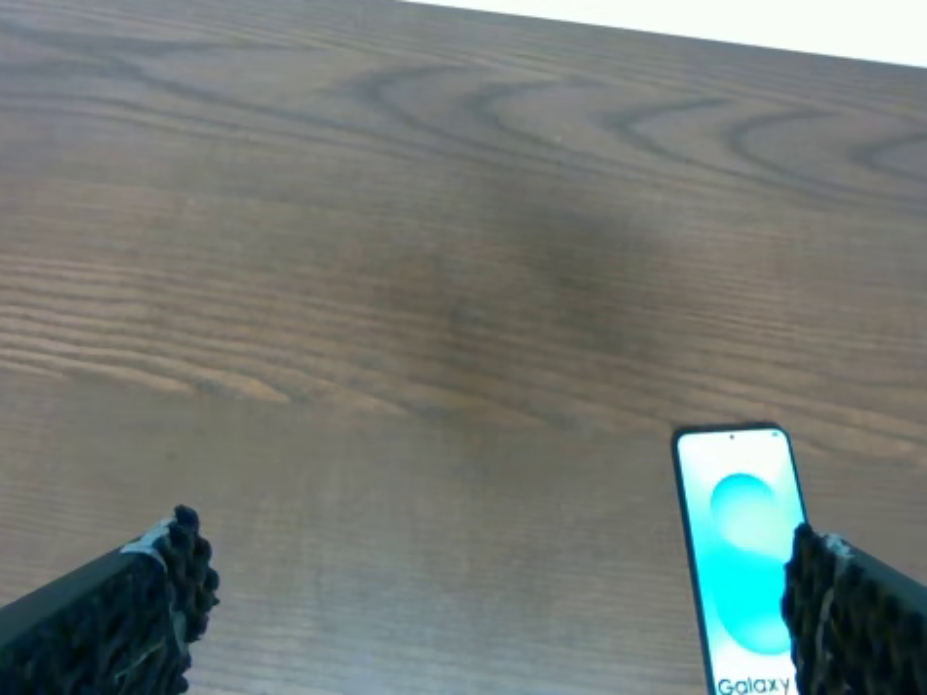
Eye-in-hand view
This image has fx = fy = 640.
how far left-right is the phone relative to the hand
No need to be exact.
Maybe 0.15 m to the right.

What's the approach-axis offset to the phone from the fingertips? No need to be exact.
The phone: 0.23 m.

